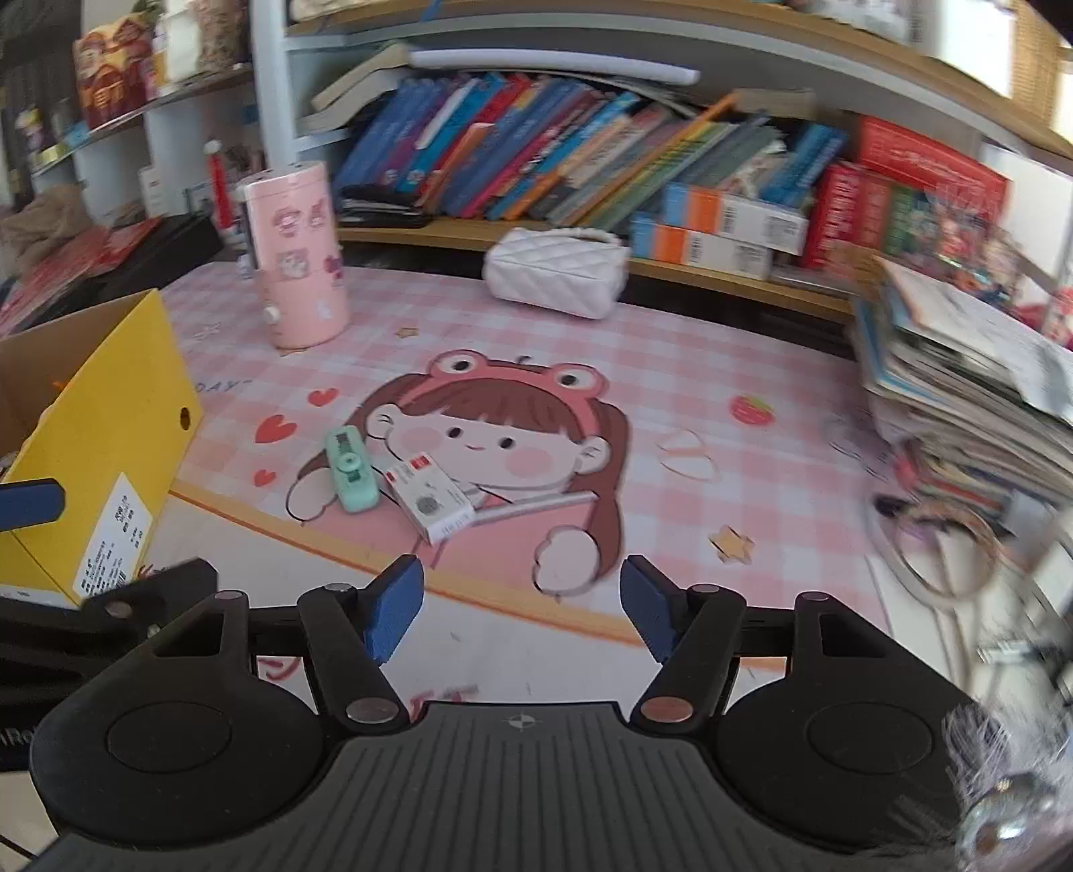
Would cropping away the right half of this picture keep the part of the yellow box at (98,395) in view?

Yes

If the arm adds an item to the left end of the row formed by the white quilted purse and the pink cylinder at (288,216), which one does it go next to, the white quilted purse or the pink cylinder at (288,216)?

The pink cylinder

At the same distance, could all of the pink cylinder at (288,216) be captured in a frame sized to just contain the small white staple box at (426,492)?

No

If this photo were mirrored left-to-right, would the white quilted purse then appear to the left of the pink cylinder at (288,216)?

Yes

Should a claim that the small white staple box at (426,492) takes up more space than the pink cylinder at (288,216) be corrected?

Yes

